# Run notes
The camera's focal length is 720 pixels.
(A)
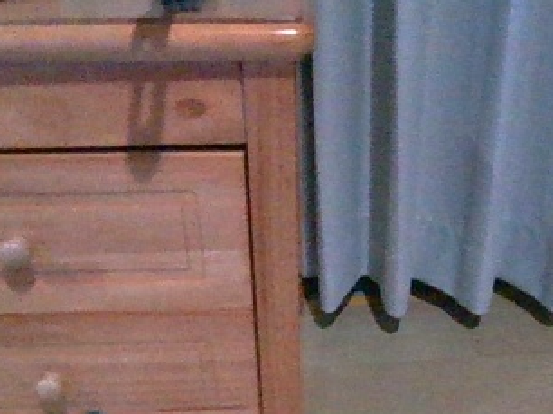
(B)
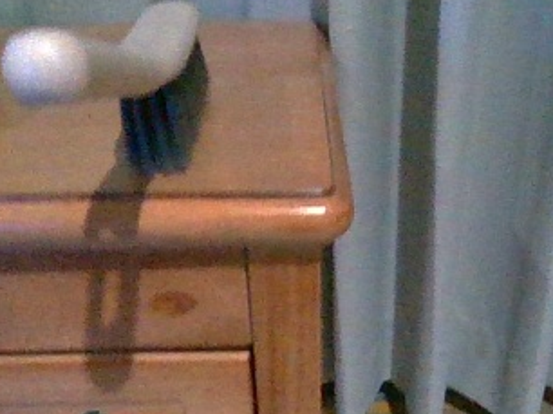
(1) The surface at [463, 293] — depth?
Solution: 806 mm
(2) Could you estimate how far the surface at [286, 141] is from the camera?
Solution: 414 mm
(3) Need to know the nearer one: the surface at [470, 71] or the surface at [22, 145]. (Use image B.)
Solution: the surface at [22, 145]
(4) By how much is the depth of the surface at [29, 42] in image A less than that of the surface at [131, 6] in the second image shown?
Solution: 159 mm
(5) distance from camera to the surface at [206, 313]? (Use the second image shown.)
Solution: 382 mm
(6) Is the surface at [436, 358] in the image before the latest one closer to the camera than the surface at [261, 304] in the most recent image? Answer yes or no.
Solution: no
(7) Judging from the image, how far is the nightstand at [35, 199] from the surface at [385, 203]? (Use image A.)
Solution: 445 mm
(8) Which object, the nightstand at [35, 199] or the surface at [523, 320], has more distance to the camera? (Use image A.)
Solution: the surface at [523, 320]
